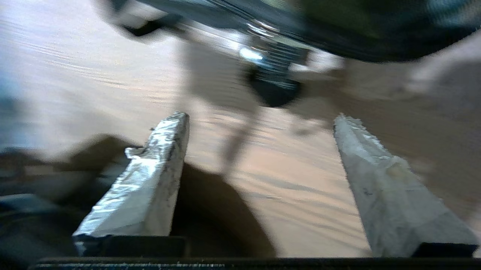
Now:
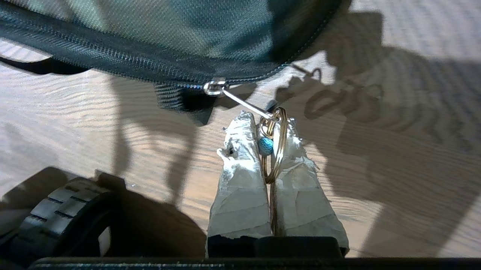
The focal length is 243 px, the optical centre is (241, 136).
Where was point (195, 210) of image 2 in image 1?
[242, 183]
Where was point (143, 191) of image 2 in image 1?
[194, 162]
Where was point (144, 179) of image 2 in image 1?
[196, 150]
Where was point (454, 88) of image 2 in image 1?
out of view
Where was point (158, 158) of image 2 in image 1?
[213, 131]
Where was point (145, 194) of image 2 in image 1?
[196, 164]
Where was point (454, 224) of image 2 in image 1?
out of view
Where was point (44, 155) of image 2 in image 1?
[101, 122]
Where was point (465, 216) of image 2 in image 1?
out of view
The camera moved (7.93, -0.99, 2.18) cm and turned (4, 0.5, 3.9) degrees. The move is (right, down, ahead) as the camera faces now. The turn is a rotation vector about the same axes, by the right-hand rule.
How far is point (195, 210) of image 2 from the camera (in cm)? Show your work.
Match in image 1: (242, 183)
Lens distortion: small
Corrected for the turn = (242, 183) rotated by (-4, -0.5, -3.9) degrees = (244, 201)
Shift in x = 244 - 195 = 49 px
Pixels from centre = 244 - 241 = 3 px
Depth = (focal length * move right - pixels from centre * move ahead) / shift = (243 * 7.93 - 3 * 2.18) / 49 = (1926.99 - 6.54) / 49 = 1920.45 / 49 = 39.2 cm
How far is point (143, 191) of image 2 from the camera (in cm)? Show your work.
Match in image 1: (194, 162)
Lens distortion: small
Corrected for the turn = (194, 162) rotated by (-4, -0.5, -3.9) degrees = (194, 183)
Shift in x = 194 - 143 = 51 px
Pixels from centre = 194 - 241 = -47 px
Depth = (focal length * move right - pixels from centre * move ahead) / shift = (243 * 7.93 - (-47) * 2.18) / 51 = (1926.99 - (-102.46)) / 51 = 2029.45 / 51 = 39.8 cm
